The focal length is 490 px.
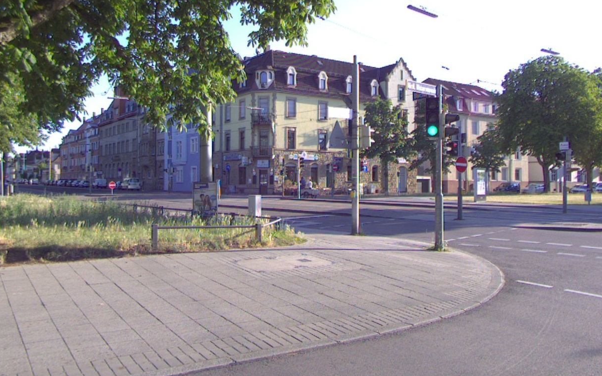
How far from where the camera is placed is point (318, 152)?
192ft

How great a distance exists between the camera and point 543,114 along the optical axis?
61638 millimetres

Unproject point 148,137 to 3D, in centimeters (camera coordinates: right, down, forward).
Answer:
(-2489, -786, 7752)

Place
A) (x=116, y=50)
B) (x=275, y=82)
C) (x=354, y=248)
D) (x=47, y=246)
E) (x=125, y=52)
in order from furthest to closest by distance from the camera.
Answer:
(x=275, y=82) > (x=125, y=52) > (x=116, y=50) > (x=354, y=248) > (x=47, y=246)

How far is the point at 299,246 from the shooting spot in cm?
897

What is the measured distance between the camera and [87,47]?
11271 millimetres

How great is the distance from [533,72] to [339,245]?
5751 cm

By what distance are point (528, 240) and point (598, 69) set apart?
65230 millimetres

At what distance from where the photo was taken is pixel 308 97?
189 ft

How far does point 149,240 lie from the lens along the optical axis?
8274 millimetres

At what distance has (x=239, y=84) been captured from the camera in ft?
187

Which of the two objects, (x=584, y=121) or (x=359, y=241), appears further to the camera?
(x=584, y=121)

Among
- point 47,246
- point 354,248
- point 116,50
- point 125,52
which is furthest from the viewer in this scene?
point 125,52

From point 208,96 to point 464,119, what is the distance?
69959 mm

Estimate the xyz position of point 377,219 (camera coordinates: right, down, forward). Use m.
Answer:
(2.63, 1.04, 17.43)

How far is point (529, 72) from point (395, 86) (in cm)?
1564

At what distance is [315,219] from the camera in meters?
17.6

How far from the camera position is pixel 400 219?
17.4 metres

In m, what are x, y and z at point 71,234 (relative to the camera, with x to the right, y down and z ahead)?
(-4.06, 0.79, 8.41)

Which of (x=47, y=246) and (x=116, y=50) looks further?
(x=116, y=50)

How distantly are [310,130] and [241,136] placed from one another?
8.28 m

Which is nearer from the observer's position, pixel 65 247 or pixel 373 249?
pixel 65 247

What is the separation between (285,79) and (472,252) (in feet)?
158
